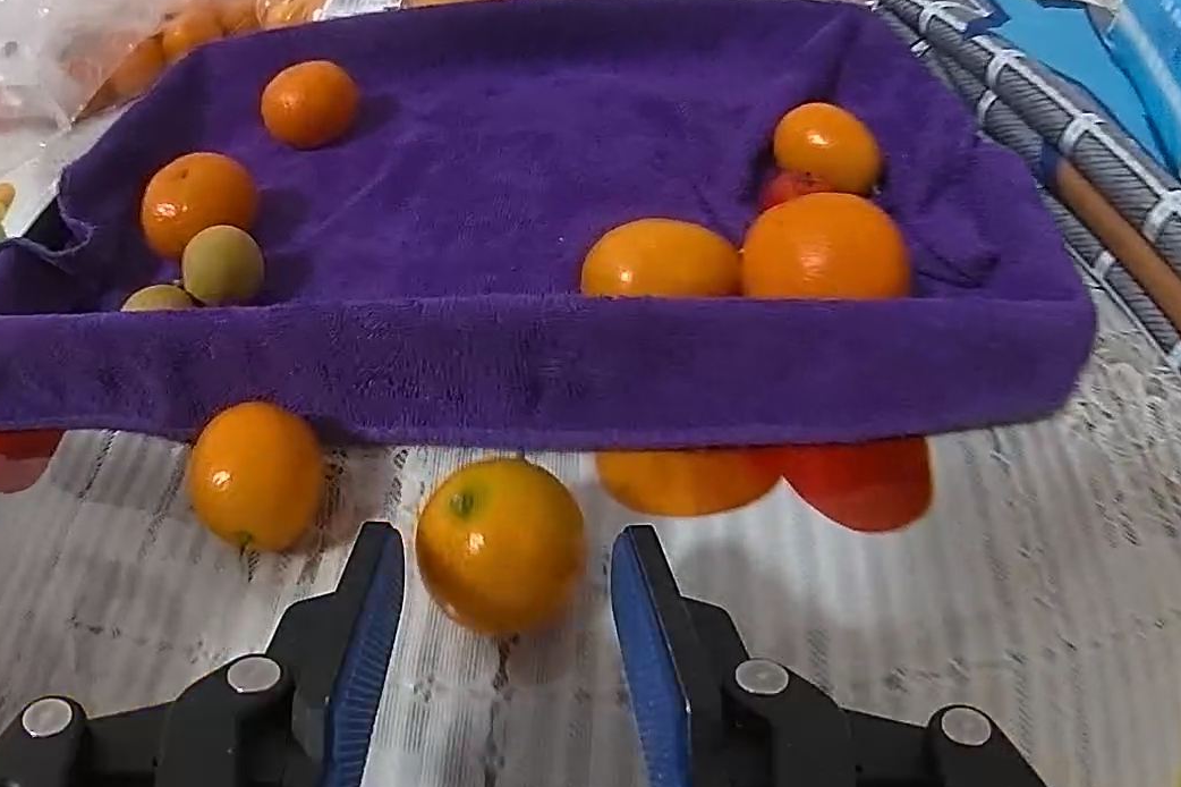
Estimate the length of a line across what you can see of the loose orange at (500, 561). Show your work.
True size ~ 3.3 cm
Opposite edges: (500, 457), (500, 636)
Apparent size = 636 - 457 = 179 px
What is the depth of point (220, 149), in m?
0.283
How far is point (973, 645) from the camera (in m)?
0.114
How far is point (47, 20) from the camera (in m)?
0.261
